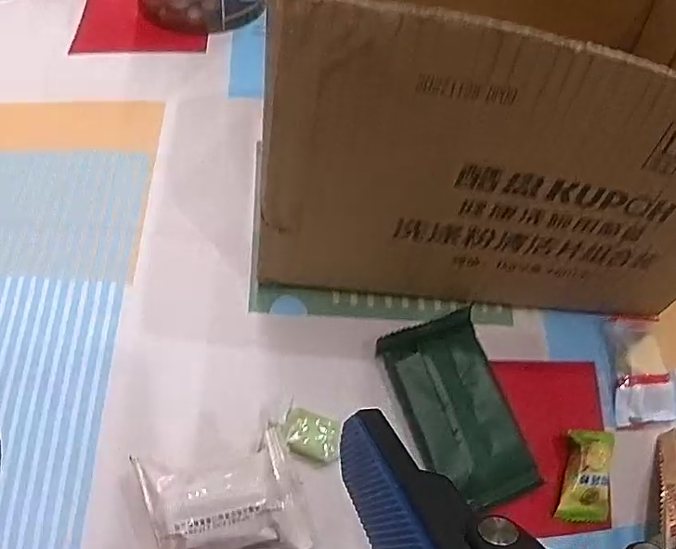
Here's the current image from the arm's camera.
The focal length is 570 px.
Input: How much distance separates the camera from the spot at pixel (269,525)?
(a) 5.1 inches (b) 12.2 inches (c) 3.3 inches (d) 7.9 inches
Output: d
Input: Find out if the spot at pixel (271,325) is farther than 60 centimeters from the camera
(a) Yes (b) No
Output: b
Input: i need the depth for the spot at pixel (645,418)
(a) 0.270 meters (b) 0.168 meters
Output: a
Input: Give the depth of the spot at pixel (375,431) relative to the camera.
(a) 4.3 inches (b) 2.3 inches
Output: a
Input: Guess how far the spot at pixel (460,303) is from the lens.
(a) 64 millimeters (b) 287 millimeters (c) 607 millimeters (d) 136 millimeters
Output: b
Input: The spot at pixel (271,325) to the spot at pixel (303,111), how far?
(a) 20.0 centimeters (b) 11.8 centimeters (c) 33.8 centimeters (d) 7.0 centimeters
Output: b
